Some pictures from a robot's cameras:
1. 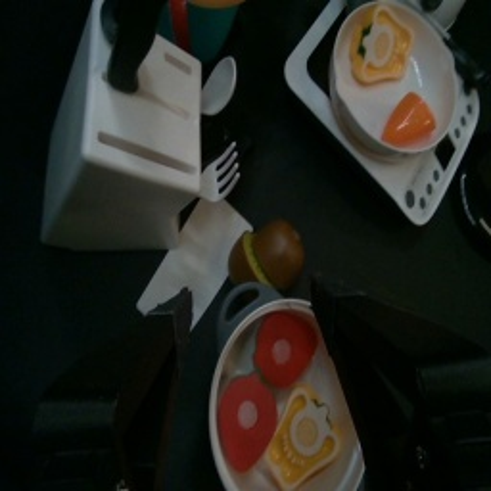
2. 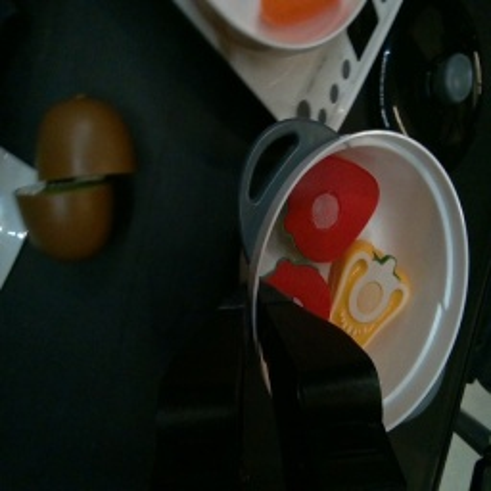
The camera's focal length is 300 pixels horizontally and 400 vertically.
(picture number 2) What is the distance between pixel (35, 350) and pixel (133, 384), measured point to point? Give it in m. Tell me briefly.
Just about 0.056 metres.
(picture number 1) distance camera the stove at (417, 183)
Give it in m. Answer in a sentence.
The camera is 0.271 metres from the stove at (417, 183).
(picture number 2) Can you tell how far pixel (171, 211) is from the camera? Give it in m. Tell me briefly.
About 0.185 metres from the camera.
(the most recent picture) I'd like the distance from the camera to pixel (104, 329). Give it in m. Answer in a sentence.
It's about 0.180 metres away.
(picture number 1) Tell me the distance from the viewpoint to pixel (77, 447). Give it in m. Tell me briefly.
Around 0.068 metres.
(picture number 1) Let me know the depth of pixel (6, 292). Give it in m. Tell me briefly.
Roughly 0.235 metres.
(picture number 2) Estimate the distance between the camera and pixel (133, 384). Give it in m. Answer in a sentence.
The depth is 0.189 metres.
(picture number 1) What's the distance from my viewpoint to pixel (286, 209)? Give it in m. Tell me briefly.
Roughly 0.277 metres.
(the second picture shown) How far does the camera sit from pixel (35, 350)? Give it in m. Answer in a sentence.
It's roughly 0.169 metres from the lens.
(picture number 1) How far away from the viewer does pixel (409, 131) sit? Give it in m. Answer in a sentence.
That's 0.257 metres.
